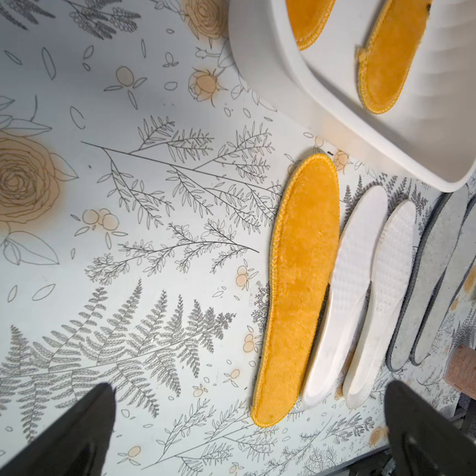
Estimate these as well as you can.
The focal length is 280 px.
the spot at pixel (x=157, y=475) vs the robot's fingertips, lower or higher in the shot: lower
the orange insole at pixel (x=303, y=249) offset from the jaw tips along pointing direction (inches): 6
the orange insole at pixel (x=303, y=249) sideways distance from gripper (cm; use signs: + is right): 5
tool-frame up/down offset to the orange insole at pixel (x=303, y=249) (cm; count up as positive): -3
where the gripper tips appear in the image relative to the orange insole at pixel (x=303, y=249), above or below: below
